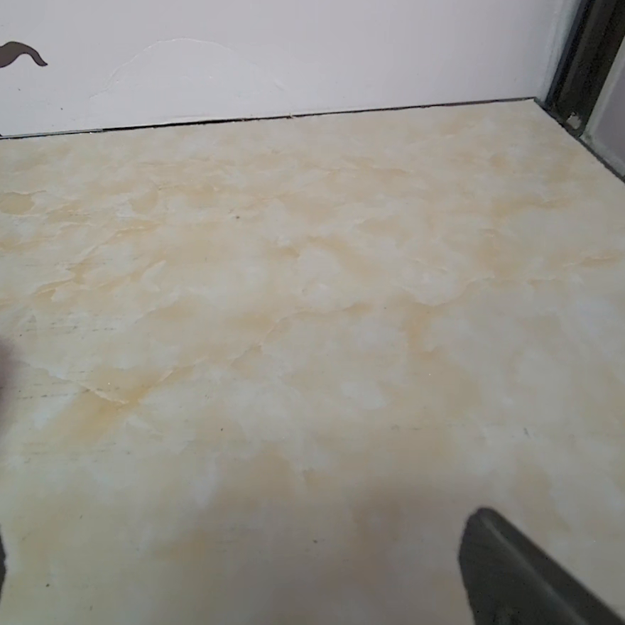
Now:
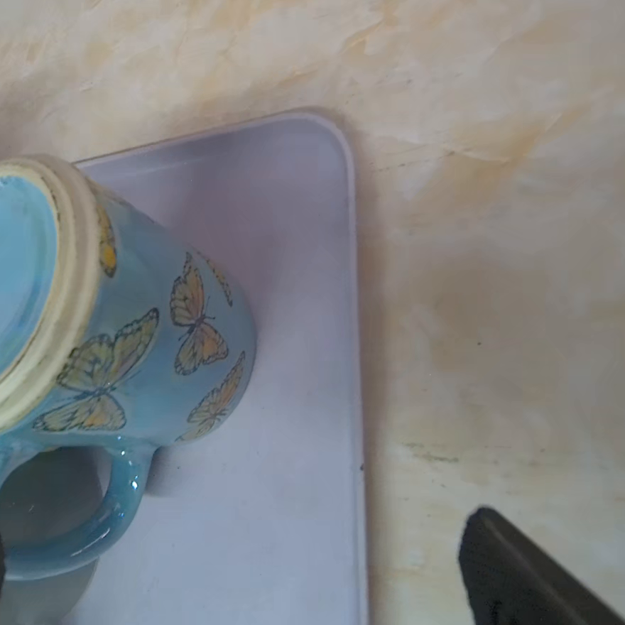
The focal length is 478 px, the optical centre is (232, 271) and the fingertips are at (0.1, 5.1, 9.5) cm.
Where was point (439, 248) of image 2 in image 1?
[46, 479]
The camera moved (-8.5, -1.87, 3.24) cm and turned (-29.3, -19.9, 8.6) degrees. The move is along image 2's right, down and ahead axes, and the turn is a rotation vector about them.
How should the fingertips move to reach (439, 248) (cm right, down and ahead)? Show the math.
Match in image 1: (46, 479)
Lens distortion: small
With the camera's turn undone = (46, 479) rotated by (29.3, 19.9, -8.6) degrees = (242, 227)
Shift in x = 242 - 439 = -197 px
Pixels from centre = 242 - 232 = 10 px
Depth = (focal length * move right - pixels from centre * move ahead) / shift = (478 * (-8.5) - 10 * 3.24) / (-197) = (-4063 - 32.4) / (-197) = -4095.4 / (-197) = 20.8 cm
Right of the camera = (x - centre x) * depth / focal length = (439 - 232) * 20.8 / 478 = 9.0 cm
Down from the camera = (y - centre y) * depth / focal length = (248 - 271) * 20.8 / 478 = -1.0 cm
Offset = (right, down, depth) - fingertips = (9.0, -1.0, 20.8) - (0.1, 5.1, 9.5) = (8.9, -6.1, 11.3) cm
Between the fingers? no
